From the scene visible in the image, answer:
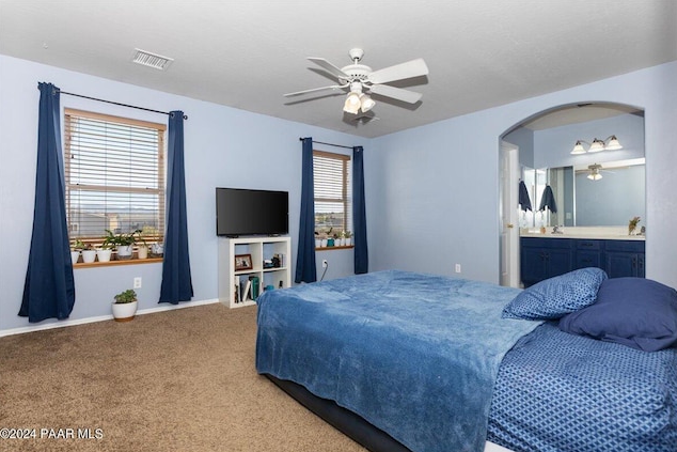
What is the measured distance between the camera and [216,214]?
4.46 metres

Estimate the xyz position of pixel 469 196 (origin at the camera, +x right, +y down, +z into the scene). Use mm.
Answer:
(1791, -410, 4907)

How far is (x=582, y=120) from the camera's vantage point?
5.18 metres

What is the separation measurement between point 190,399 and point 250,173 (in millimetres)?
3272

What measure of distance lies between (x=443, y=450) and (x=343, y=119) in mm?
4534

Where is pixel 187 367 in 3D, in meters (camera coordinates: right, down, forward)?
(-1.09, 1.01, 2.58)

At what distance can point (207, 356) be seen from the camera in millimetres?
2787

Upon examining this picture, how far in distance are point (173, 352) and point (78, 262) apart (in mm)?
1639

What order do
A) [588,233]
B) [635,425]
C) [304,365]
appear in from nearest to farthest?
[635,425] → [304,365] → [588,233]

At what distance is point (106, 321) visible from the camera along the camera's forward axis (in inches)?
146

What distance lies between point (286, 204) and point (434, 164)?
2261 millimetres

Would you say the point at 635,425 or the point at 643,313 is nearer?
the point at 635,425

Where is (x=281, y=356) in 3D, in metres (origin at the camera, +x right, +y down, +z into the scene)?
(-0.34, 0.77, 2.13)

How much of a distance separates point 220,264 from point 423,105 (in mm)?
3263

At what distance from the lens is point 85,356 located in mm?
2748

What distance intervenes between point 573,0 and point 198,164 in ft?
12.9

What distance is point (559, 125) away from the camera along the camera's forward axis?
5508 millimetres

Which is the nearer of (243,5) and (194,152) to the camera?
(243,5)

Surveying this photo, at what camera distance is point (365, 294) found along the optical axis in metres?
2.33

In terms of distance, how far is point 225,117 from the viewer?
463 centimetres

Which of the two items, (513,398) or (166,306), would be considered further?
(166,306)

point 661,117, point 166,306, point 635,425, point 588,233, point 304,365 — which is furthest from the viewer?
point 588,233

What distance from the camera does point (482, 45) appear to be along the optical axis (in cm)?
302
